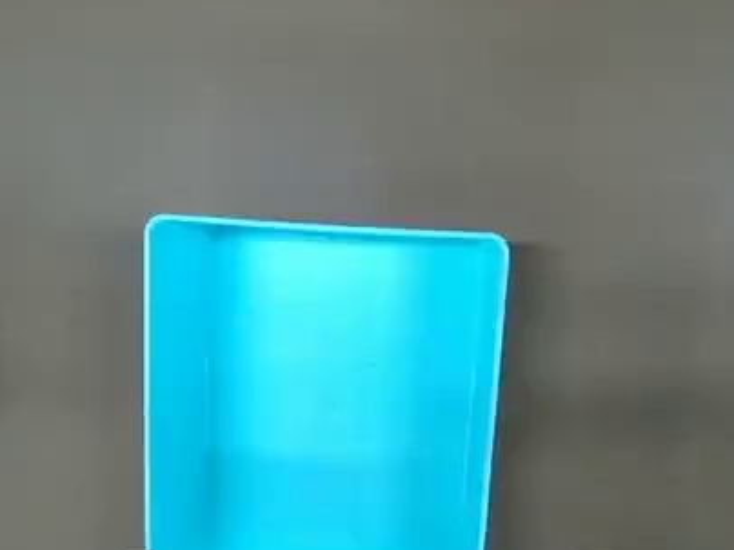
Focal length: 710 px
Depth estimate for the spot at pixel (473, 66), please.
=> around 0.545 m
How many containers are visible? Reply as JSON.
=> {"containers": 1}
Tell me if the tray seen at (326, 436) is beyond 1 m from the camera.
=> no
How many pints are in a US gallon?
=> There are 8 US pints in a US gallon.
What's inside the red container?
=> The container is actually blue, and it looks empty.
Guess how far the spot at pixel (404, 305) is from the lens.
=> around 0.562 m
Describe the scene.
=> A bright blue rectangular container with rounded corners sits on a plain grey-brown surface. It looks empty, and its near end is cut off by the bottom edge of the photo. Nothing else stands out around it.
